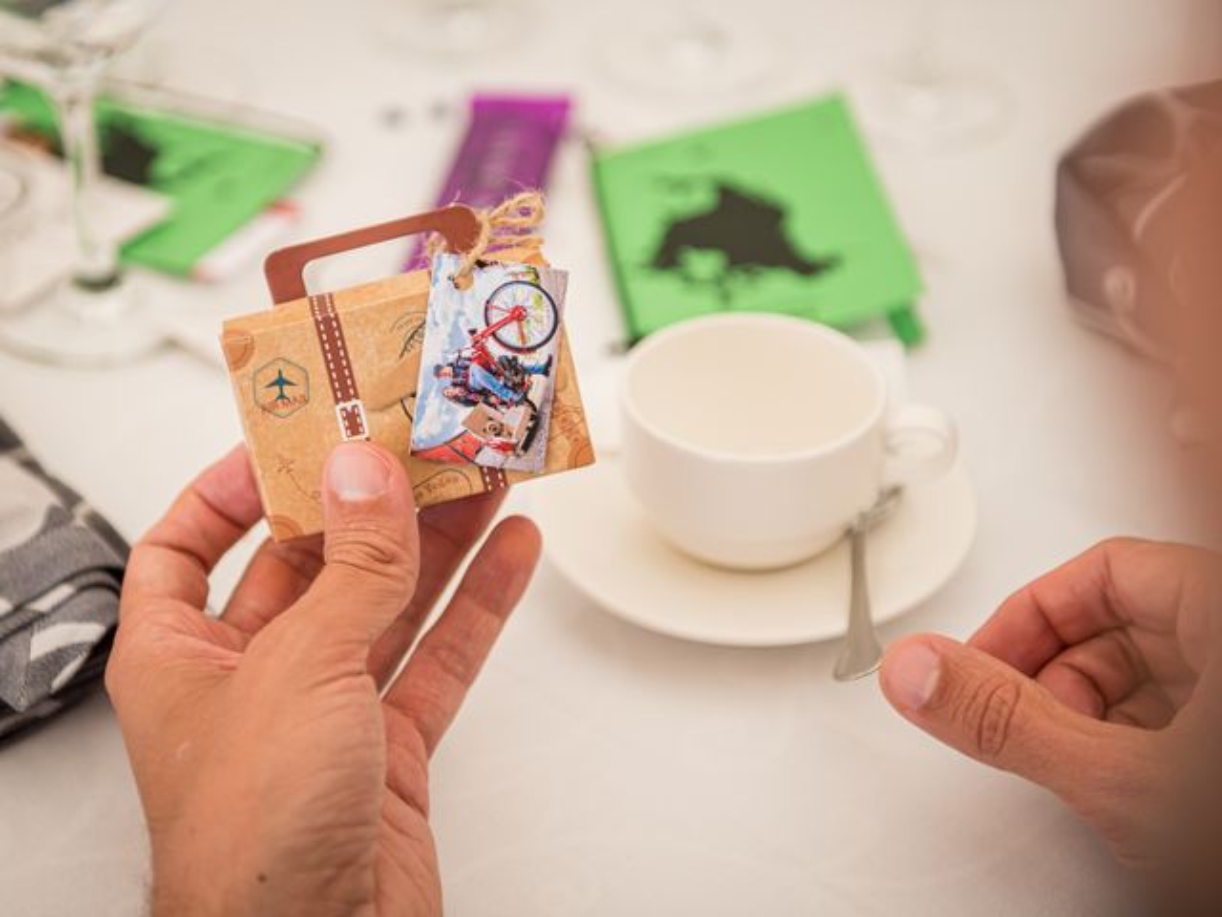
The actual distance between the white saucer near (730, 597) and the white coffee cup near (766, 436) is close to 70 millimetres.
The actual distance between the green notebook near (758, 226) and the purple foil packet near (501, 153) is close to 124 millimetres.
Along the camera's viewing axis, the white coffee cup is 663 millimetres out.
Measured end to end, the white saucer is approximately 131 millimetres.
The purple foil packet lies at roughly 833 millimetres from the camera.
